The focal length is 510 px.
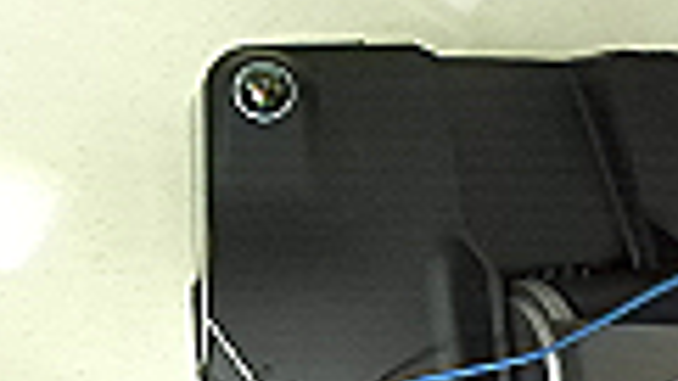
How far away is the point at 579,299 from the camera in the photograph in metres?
0.357

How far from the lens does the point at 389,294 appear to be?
42.2 cm

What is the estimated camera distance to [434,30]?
0.822 m

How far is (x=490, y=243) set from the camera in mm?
475

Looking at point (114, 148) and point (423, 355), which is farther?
point (114, 148)

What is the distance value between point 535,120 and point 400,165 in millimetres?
181

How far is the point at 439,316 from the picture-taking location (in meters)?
0.417

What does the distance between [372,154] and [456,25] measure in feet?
1.558

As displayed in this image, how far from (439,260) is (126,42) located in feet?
1.828

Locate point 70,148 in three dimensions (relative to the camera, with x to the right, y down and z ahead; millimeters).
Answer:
(-356, -56, 706)

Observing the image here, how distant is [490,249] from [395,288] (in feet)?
0.363

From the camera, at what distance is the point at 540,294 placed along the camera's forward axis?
36.4 cm

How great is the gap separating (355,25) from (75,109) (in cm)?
41.9

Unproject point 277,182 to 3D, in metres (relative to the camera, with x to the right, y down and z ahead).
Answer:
(-0.052, -0.007, 0.442)

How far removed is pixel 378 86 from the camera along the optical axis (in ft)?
1.561

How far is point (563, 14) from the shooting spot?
2.848ft

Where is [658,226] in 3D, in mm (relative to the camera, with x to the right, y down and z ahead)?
(313, 36, 480)

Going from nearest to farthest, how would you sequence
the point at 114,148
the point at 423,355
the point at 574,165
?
the point at 423,355 → the point at 574,165 → the point at 114,148

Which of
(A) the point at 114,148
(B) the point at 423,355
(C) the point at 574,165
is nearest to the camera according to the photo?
(B) the point at 423,355

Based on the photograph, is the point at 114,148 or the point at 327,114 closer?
the point at 327,114

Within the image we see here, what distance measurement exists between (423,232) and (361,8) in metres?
0.495

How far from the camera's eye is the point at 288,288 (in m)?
0.420
